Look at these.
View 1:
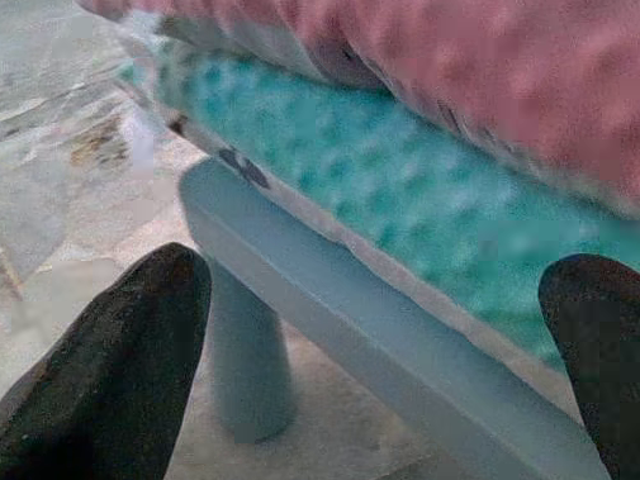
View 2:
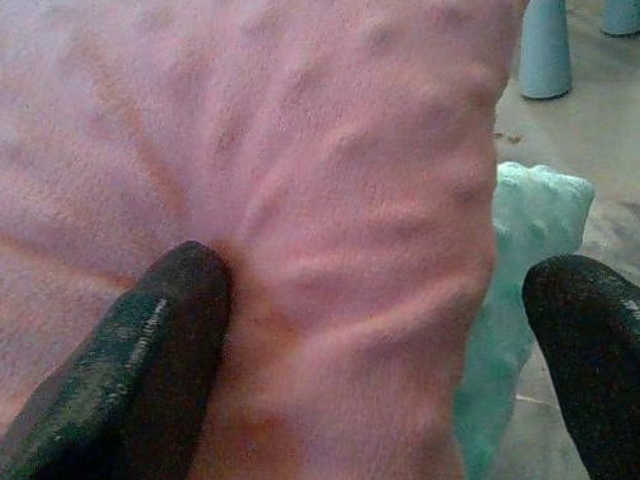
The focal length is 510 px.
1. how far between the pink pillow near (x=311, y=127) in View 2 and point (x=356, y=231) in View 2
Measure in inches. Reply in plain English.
The vector from the pink pillow near (x=311, y=127) in View 2 to point (x=356, y=231) in View 2 has a length of 0.9 inches.
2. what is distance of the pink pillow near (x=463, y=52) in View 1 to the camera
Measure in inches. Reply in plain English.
The pink pillow near (x=463, y=52) in View 1 is at a depth of 5.6 inches.
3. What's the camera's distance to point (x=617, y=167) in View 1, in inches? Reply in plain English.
Point (x=617, y=167) in View 1 appears at a camera distance of 4.8 inches.
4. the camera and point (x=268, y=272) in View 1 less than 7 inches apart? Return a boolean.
false
